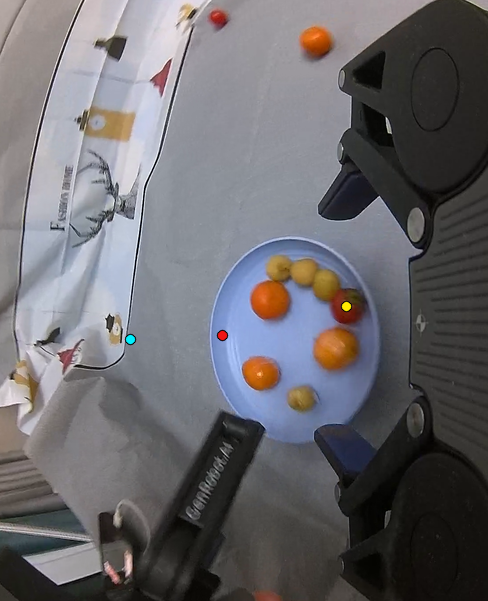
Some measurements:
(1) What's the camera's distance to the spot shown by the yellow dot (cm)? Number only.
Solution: 26.1
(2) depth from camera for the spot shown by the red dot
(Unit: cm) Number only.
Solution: 37.0
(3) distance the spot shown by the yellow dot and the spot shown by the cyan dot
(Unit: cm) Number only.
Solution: 40.5
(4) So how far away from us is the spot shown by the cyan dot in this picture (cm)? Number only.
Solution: 54.8
